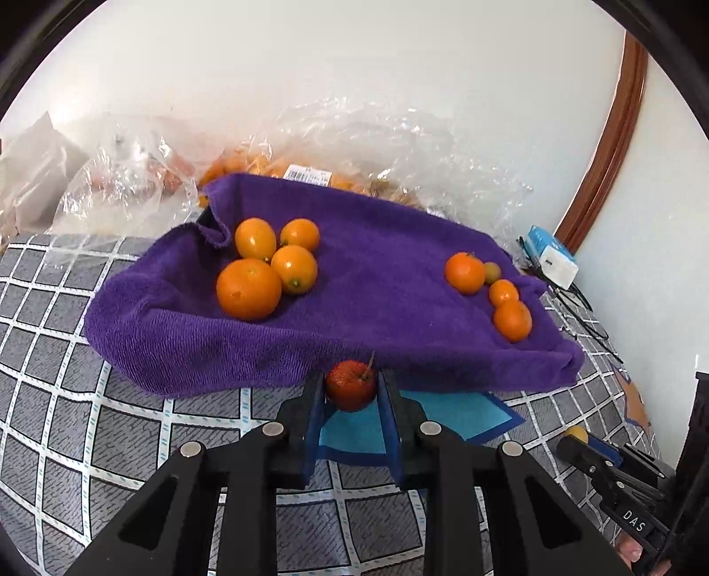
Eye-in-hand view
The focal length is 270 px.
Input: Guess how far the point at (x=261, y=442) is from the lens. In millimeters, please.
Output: 70 millimeters
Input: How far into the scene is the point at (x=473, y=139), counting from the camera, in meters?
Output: 0.384 meters
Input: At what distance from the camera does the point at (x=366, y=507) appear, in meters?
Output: 0.106 meters
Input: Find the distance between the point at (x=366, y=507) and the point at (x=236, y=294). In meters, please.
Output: 0.131 meters
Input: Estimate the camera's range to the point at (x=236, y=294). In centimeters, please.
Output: 14.3 centimeters
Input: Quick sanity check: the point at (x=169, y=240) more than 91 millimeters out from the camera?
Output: Yes
